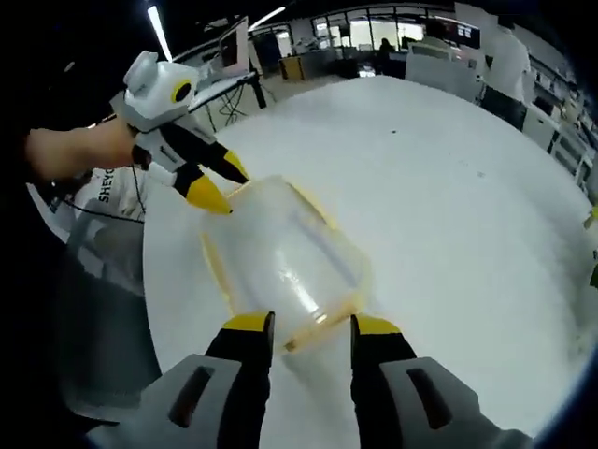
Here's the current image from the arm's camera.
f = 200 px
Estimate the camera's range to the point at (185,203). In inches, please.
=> 14.4 inches
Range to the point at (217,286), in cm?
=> 23.4 centimeters
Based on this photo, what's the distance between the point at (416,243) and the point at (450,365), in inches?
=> 5.9 inches
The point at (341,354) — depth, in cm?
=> 16.2 centimeters
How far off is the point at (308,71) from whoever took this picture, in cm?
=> 367.9 centimeters
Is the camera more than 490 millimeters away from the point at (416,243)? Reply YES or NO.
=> NO
